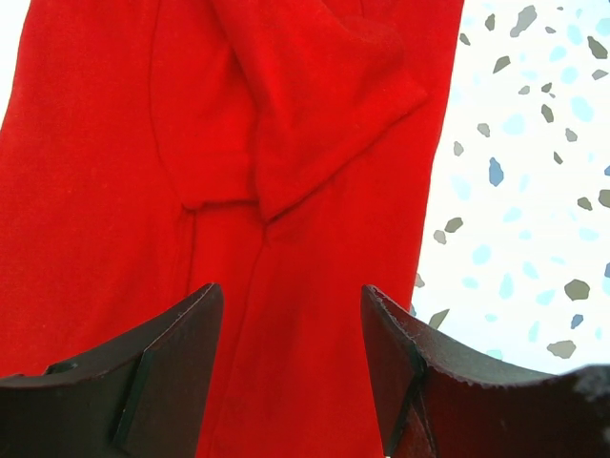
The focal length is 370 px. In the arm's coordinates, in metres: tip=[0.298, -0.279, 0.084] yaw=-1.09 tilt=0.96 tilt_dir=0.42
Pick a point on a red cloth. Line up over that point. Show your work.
Red cloth: pixel (242, 145)
Where the gripper would land: (284, 287)
Gap right in the image ≈ -0.025 m
Gap up in the image ≈ 0.081 m
Image right, in the arm's axes = (cos(yaw), sin(yaw)) = (cos(-1.09), sin(-1.09)) = (0.462, -0.887)
Image up, in the arm's axes = (-sin(yaw), cos(yaw)) = (0.887, 0.462)
Move = gap right × image right + gap up × image up = -0.025 × (0.462, -0.887) + 0.081 × (0.887, 0.462) = (0.060, 0.060) m
Target = tip + move = (0.298, -0.279) + (0.060, 0.060) = (0.358, -0.219) m
Length of the move = √(0.060² + 0.060²) = 0.085 m
Lined up before moving (within 0.02 m)? 0.085 ≥ 0.02, so no
